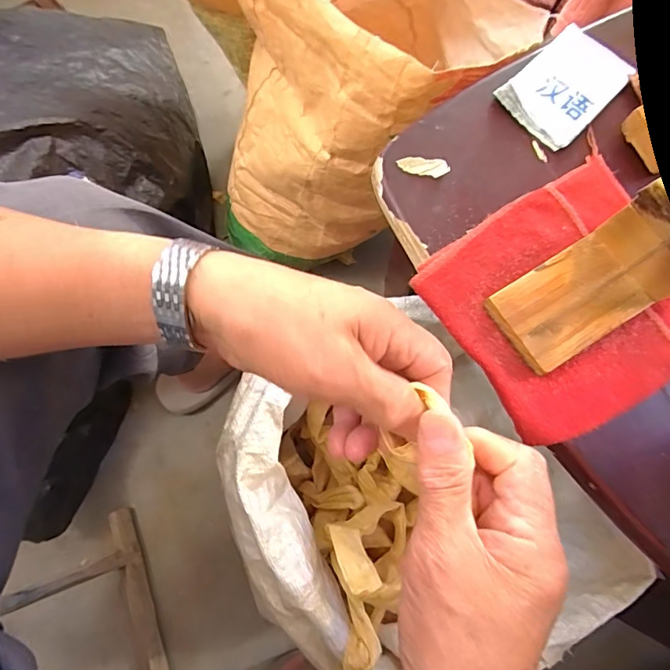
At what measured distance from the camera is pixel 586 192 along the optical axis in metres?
0.33

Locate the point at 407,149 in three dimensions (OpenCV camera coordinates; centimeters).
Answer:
(5.5, -14.0, 35.0)

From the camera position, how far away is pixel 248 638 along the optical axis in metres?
0.66

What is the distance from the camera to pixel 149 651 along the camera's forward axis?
0.64m

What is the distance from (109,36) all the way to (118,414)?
580mm

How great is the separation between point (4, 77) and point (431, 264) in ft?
1.85

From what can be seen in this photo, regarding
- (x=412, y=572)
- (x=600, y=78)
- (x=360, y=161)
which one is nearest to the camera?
(x=412, y=572)

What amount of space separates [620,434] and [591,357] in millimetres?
53

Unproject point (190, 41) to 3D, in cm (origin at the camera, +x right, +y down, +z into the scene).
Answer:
(-28.3, -57.7, 91.1)

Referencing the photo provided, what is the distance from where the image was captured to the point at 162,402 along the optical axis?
0.73 meters

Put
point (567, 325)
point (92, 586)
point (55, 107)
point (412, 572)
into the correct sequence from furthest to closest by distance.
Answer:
point (92, 586) → point (55, 107) → point (567, 325) → point (412, 572)

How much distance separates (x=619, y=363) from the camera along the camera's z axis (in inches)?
12.06

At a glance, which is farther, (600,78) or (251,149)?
(251,149)

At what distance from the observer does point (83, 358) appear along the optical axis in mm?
338

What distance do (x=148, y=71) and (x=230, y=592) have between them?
2.585 feet

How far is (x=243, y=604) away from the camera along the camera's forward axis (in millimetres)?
669

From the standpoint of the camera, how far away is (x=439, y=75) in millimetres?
372

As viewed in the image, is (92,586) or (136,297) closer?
(136,297)

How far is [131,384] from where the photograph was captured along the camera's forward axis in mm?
740

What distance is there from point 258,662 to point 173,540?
207 mm

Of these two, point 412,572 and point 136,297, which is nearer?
point 412,572

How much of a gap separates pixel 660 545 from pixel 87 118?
0.70m

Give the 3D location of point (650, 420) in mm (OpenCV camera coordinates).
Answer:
(207, 56, 305)
